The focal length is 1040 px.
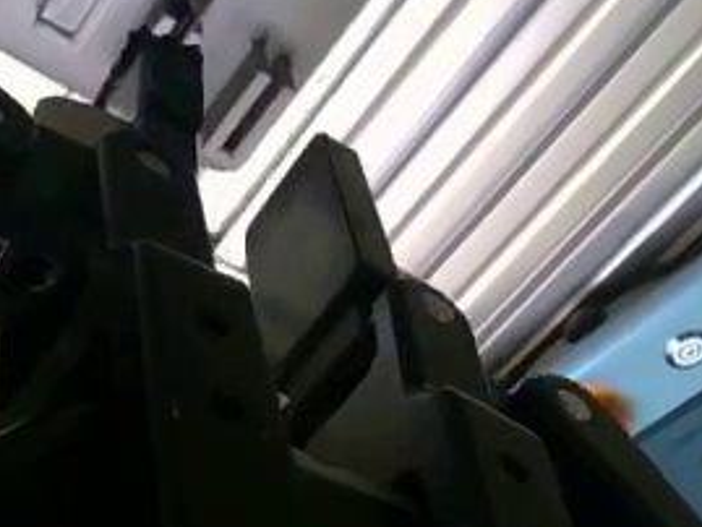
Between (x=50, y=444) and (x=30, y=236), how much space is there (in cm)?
2.8

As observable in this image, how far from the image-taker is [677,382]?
1.356ft

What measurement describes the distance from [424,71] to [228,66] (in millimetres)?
70

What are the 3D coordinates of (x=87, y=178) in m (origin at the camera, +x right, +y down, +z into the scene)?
(-0.028, -0.009, 0.108)

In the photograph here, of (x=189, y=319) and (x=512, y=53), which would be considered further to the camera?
(x=512, y=53)

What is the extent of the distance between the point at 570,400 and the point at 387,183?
0.28m

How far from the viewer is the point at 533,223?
1.343 feet

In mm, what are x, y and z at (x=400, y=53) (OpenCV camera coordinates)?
(16, -73, 360)

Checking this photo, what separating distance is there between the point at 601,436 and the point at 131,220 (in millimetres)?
54

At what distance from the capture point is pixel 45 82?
34.3 cm

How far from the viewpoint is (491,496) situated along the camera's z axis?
3.49 inches

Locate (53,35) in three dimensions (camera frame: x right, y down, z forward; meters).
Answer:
(-0.096, -0.074, 0.321)

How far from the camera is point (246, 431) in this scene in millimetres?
80

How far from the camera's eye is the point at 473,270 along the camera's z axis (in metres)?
0.42

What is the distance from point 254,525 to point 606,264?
37.0 centimetres

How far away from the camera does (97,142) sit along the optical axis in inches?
4.52

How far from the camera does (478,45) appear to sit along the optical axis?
1.192 feet

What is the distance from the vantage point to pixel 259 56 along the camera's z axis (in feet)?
1.10
